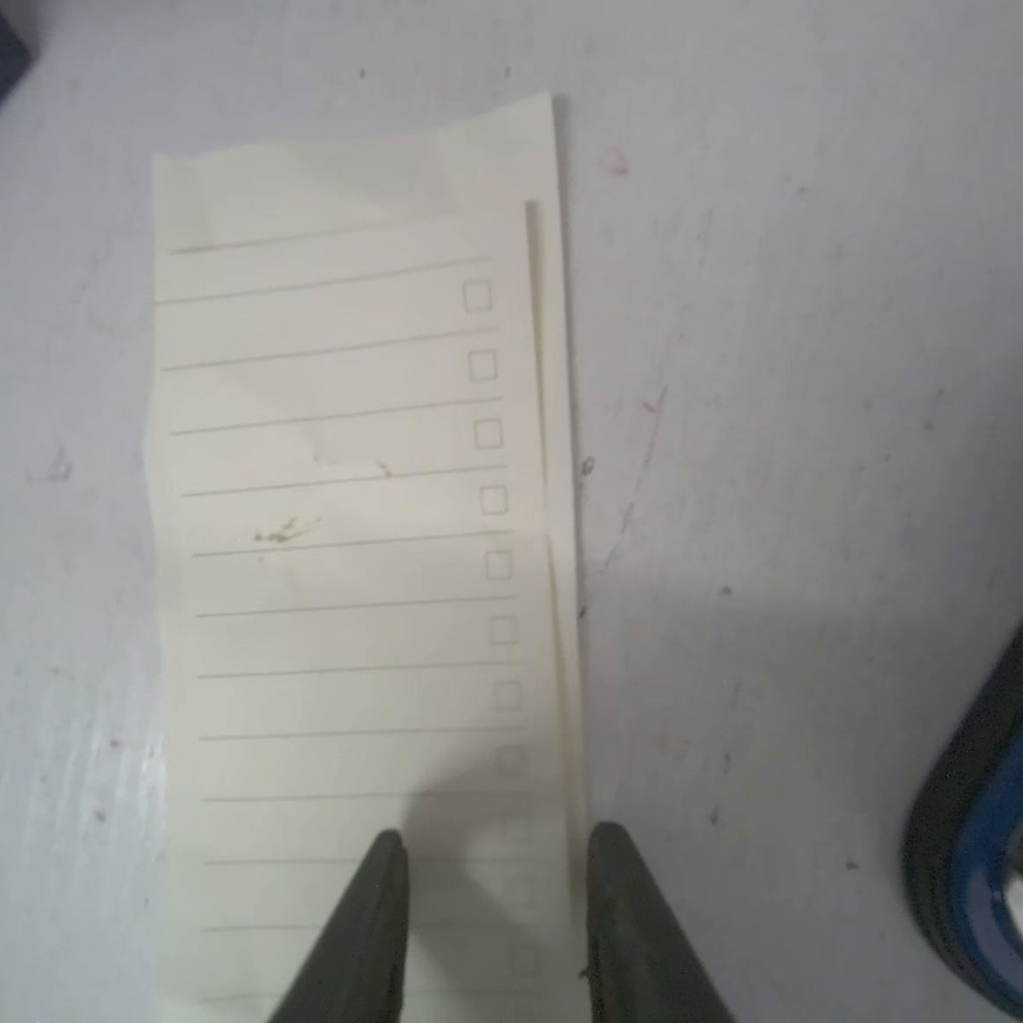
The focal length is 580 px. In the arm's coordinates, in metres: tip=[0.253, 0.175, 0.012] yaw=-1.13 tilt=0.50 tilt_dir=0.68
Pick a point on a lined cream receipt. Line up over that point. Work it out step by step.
Lined cream receipt: at (361, 658)
Where the gripper would land: (485, 851)
Error right in the picture ~ -0.021 m
Error up in the picture ~ 0.029 m
Picture right, in the arm's axes = (cos(yaw), sin(yaw)) = (cos(-1.13), sin(-1.13)) = (0.427, -0.904)
Picture up, in the arm's axes = (-sin(yaw), cos(yaw)) = (0.904, 0.427)
Move = error right * picture right + error up * picture up = -0.021 * (0.427, -0.904) + 0.029 * (0.904, 0.427) = (0.017, 0.031) m
New position = tip + move = (0.253, 0.175) + (0.017, 0.031) = (0.270, 0.206) m
Length of the move = sqrt(0.017**2 + 0.031**2) = 0.035 m
Lined up before the move (within 0.02 m)? 0.035 >= 0.02, so no
